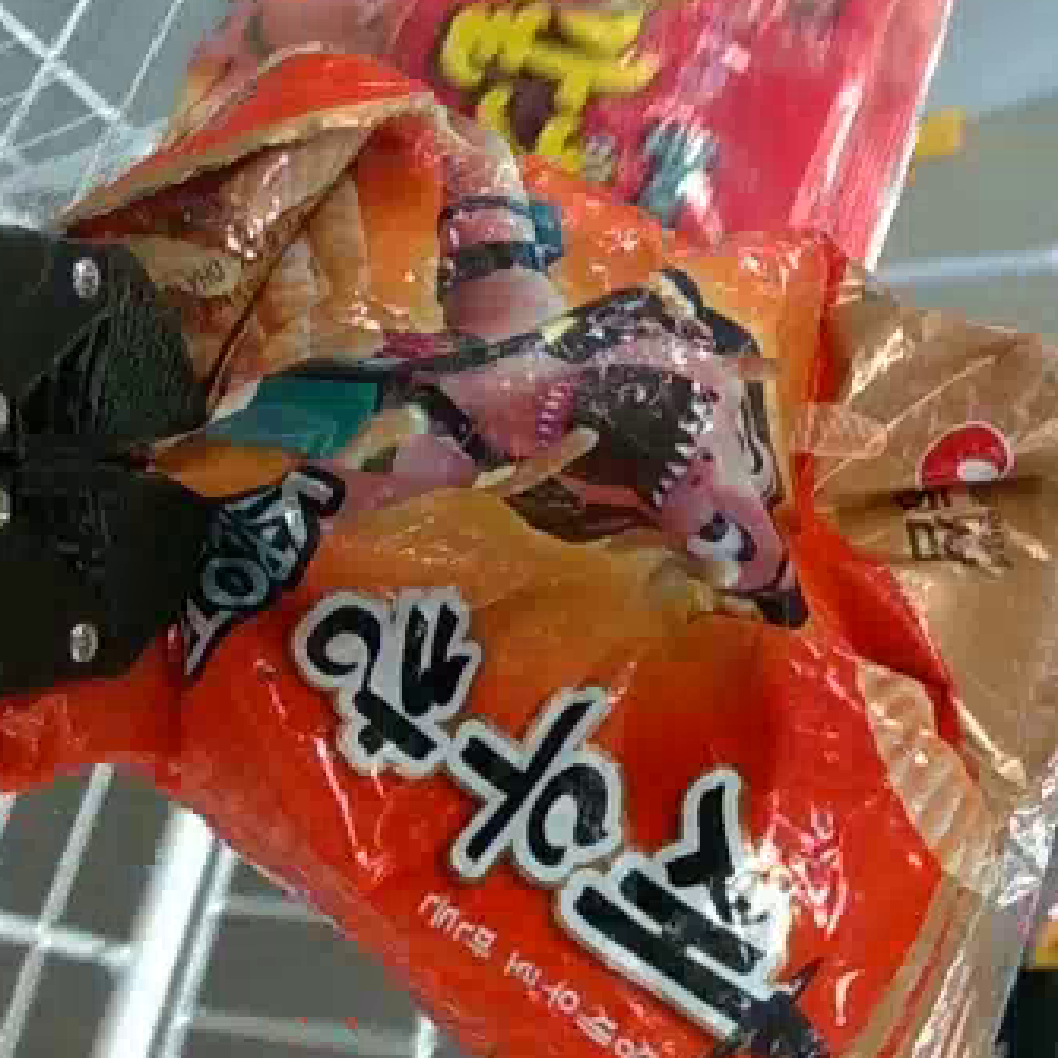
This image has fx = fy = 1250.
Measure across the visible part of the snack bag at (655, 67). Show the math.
Actual size ≈ 18.9 cm
Edges: (230, 17), (919, 98)
Size in the image = sqrt((919 - 230)^2 + (98 - 17)^2) = 694 px
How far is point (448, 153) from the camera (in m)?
0.205
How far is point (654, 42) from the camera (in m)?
0.293
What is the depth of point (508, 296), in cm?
20.1
